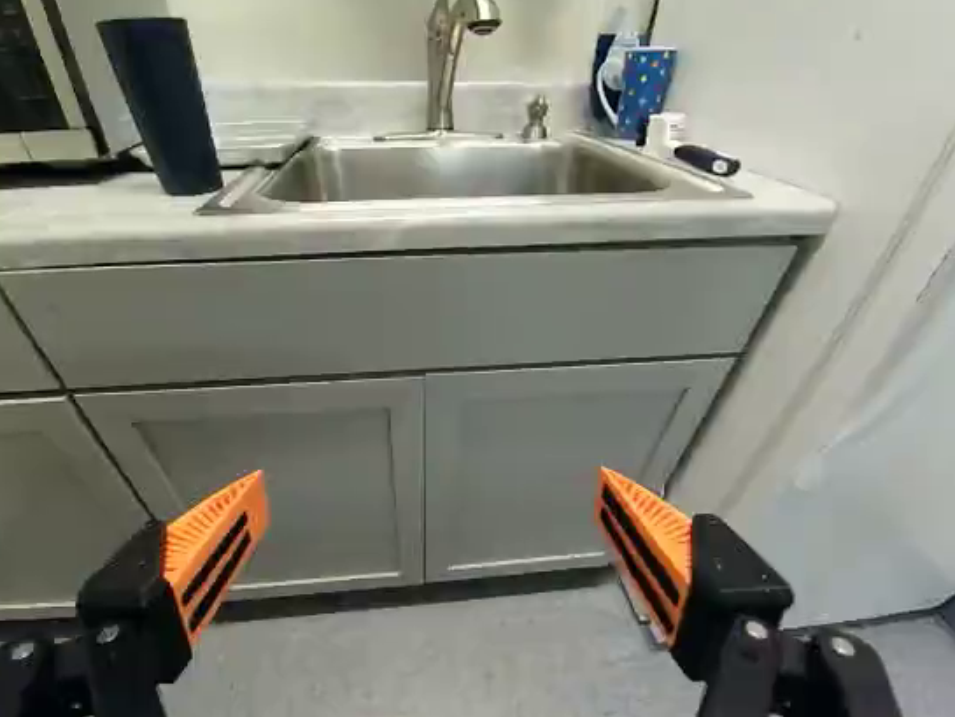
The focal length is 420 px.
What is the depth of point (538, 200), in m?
0.485
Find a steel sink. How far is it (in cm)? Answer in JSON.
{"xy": [449, 169], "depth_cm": 83.4}
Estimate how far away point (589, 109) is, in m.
0.906
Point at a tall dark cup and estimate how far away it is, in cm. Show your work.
Location: (165, 106)
Endpoints: (131, 113), (204, 95)
Size in pixels = sqrt((204 - 131)^2 + (113 - 95)^2) = 75 px
Physical size ≈ 8.1 cm
Depth = focal length * physical size / size in pixels = 420 * 8.1 / 75 = 45.4 cm
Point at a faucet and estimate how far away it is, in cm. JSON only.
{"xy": [452, 48], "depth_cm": 70.6}
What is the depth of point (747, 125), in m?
0.602
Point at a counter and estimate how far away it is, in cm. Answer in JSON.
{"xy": [9, 225], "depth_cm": 44.4}
